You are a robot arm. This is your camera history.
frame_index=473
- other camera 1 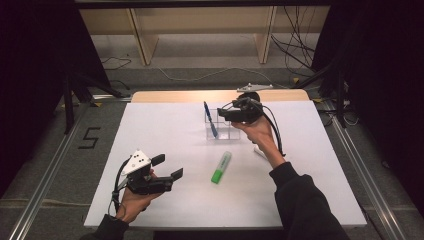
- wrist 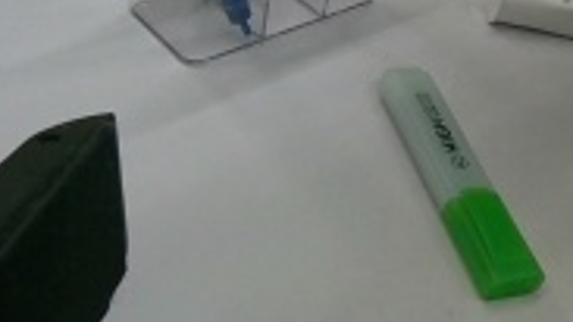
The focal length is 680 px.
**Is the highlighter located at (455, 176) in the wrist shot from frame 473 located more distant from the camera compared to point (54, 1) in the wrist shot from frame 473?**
No

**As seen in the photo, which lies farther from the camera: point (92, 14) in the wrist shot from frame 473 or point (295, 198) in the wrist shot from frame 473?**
point (92, 14) in the wrist shot from frame 473

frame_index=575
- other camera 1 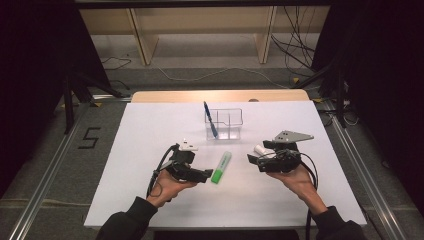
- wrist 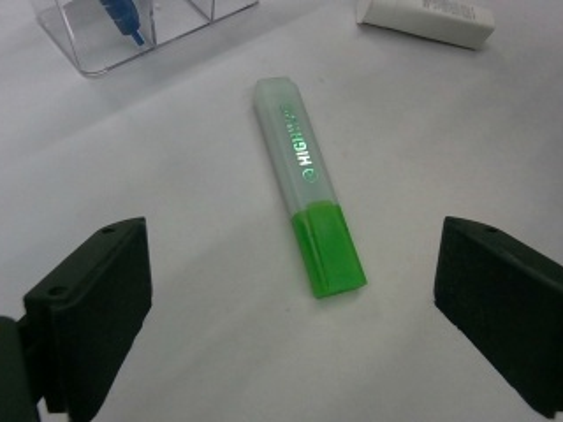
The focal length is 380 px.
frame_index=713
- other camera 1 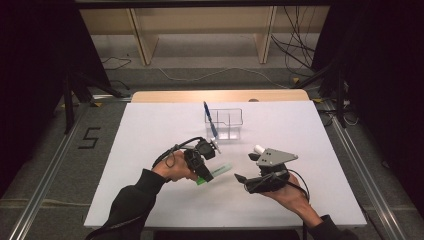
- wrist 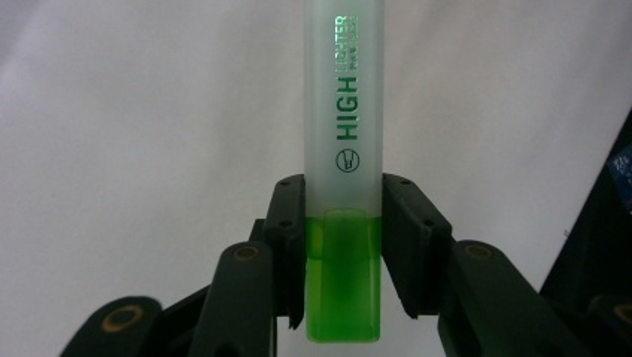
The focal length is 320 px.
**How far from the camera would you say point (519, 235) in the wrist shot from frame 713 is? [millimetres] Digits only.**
172

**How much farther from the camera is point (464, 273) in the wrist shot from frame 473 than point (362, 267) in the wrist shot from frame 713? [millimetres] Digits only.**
170

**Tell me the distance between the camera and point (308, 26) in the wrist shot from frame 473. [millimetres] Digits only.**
357

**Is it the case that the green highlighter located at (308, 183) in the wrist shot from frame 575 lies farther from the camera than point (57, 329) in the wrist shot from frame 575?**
Yes

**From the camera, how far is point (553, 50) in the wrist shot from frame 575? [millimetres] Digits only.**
293

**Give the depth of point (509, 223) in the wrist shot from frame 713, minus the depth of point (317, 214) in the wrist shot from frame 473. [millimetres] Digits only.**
-95

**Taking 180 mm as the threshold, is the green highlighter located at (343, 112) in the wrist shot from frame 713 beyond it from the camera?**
No

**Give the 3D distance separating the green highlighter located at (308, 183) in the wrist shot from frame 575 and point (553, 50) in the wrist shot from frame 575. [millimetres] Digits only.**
242

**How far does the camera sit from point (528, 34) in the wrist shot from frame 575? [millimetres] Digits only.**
295

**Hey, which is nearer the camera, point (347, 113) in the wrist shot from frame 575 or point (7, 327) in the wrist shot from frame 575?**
point (7, 327) in the wrist shot from frame 575

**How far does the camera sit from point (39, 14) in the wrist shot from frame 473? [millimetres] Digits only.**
334

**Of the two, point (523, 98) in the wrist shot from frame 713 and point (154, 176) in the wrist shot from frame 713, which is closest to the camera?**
point (154, 176) in the wrist shot from frame 713

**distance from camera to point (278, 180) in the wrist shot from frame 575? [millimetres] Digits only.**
195

